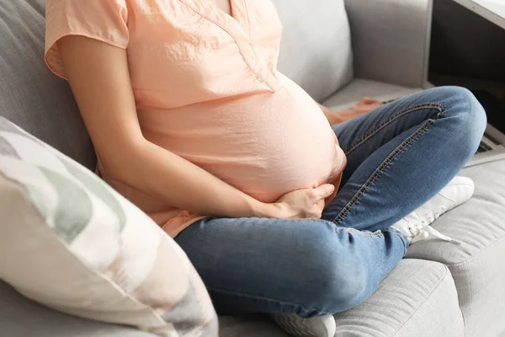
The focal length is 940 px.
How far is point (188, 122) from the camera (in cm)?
175.6
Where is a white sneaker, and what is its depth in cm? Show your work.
Location: (435, 211)
Edge pixels: (406, 236), (471, 179)
Apparent span = √((471 − 406)² + (236 − 179)²) = 86 px
True span ≈ 18.0 cm
Depth = focal length × true span ÷ apparent span = 940 × 18.0 ÷ 86 = 196.7 cm
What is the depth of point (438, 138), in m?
1.876
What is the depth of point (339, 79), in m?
2.456
